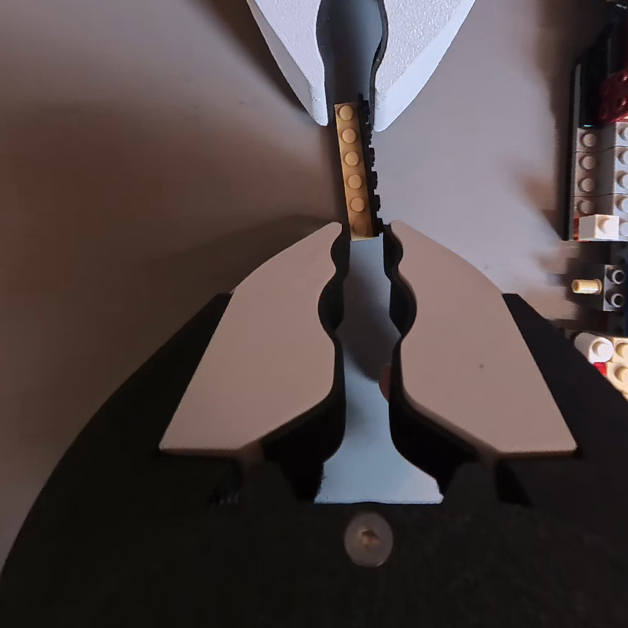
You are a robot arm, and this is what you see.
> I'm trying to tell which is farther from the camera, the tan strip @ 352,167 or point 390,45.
The tan strip @ 352,167
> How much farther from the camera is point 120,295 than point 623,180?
Approx. 43 mm
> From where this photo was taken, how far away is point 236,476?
Approx. 69 mm
